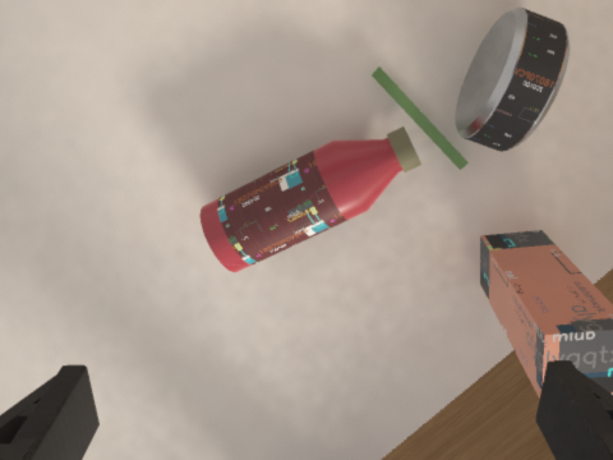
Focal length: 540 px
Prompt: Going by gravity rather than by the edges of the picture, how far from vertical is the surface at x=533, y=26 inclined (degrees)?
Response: 37

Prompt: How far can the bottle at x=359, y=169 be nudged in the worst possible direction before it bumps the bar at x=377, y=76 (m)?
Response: 0.013

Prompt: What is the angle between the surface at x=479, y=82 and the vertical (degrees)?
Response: 0

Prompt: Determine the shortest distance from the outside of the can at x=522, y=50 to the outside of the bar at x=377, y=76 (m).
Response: 0.019

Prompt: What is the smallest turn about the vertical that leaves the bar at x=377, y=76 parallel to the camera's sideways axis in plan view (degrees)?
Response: 44

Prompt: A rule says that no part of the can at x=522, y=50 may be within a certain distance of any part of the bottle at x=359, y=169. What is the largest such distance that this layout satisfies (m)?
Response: 0.031

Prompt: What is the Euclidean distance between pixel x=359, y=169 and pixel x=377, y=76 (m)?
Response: 0.073

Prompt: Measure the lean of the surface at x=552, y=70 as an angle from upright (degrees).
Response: 71

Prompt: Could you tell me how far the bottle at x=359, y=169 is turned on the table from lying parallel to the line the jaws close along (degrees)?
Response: 27

